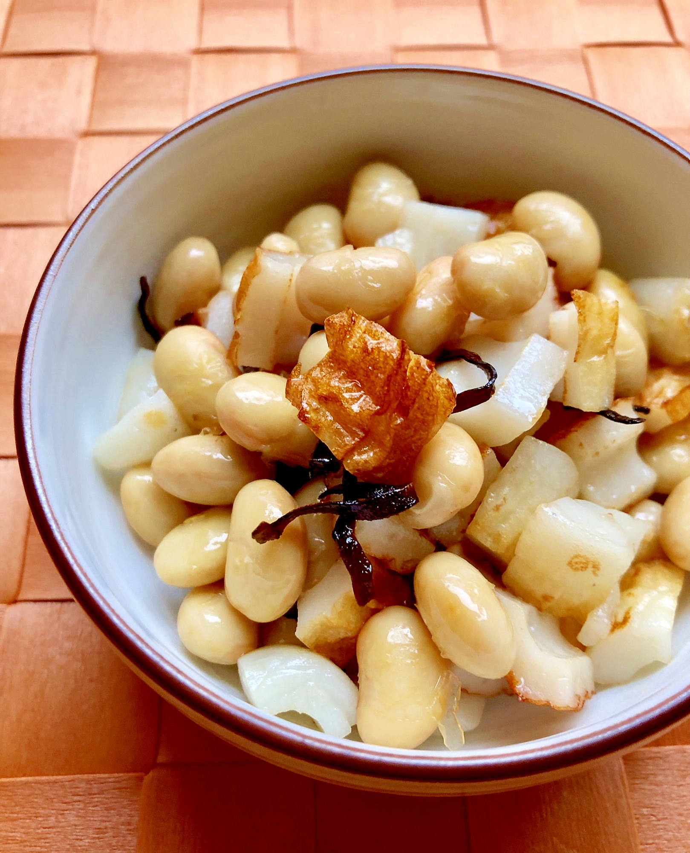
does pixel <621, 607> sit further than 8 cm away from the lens Yep
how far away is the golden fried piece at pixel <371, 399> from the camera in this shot 13.9 cm
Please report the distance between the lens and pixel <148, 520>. 15.5 cm
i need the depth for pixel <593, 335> 15.2 cm
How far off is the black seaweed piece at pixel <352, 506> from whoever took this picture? 13.8 cm
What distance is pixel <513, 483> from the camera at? 14.6 cm
